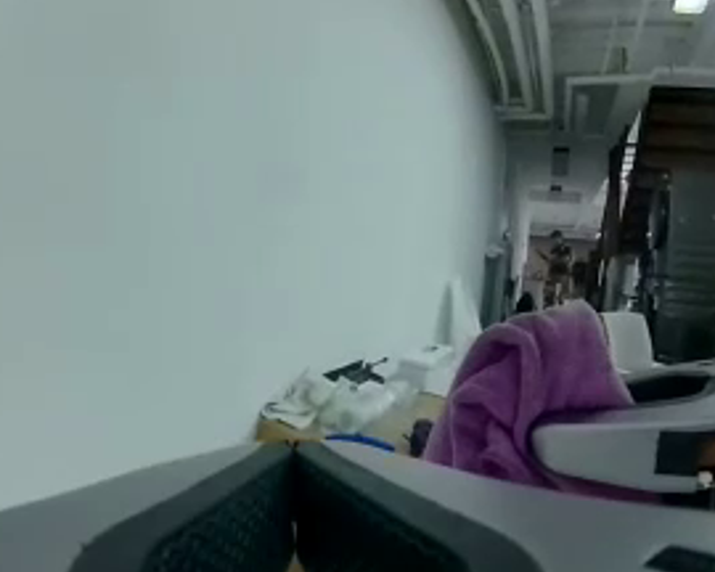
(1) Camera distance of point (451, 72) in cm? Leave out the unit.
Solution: 196.0
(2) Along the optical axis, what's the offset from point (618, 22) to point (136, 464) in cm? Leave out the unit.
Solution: -165.9
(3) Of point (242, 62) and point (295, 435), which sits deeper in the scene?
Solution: point (295, 435)
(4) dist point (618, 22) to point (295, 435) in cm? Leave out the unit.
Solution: 320.4
